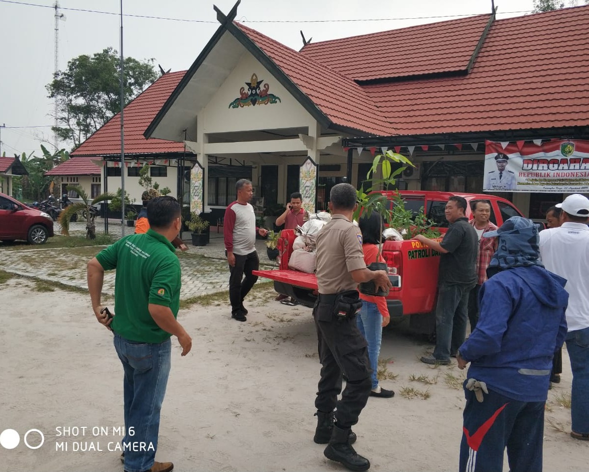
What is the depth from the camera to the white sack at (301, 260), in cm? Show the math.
Opposite edges: (288, 262), (315, 261)
Actual size across the line of sight: about 31.4 cm
Size in the image = sqrt((315 - 288)^2 + (262 - 261)^2) = 27 px
Focal length: about 480 px
Depth = focal length * actual size / size in the image = 480 * 31.4 / 27 = 558.2 cm
